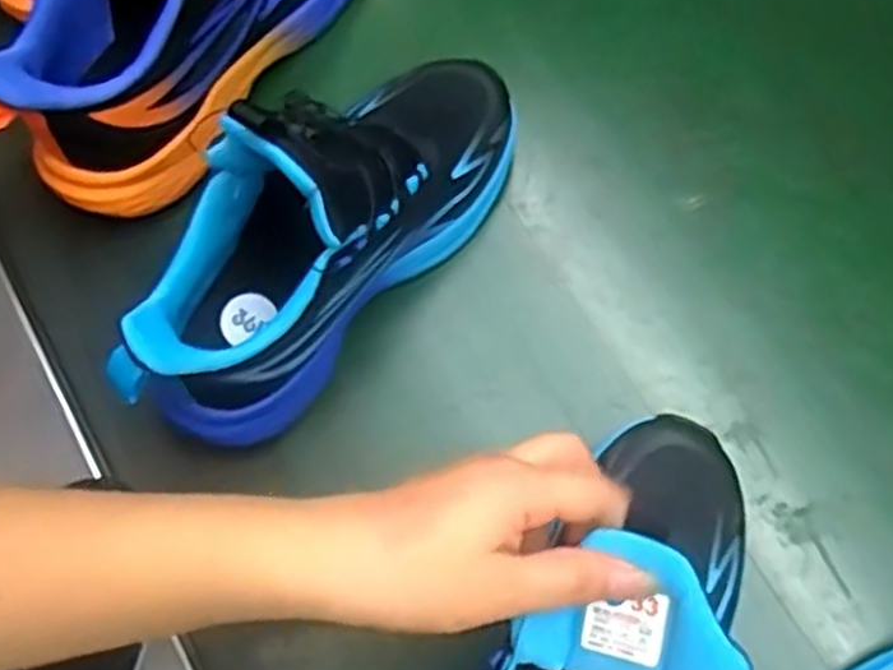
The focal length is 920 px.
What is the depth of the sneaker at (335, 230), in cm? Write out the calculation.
Edges: (461, 60), (129, 403)
True size across the line of sight ≈ 21.5 cm
Size in the image = sqrt((461 - 129)^2 + (403 - 60)^2) = 477 px
Distance = focal length * true size / size in the image = 920 * 21.5 / 477 = 41.5 cm
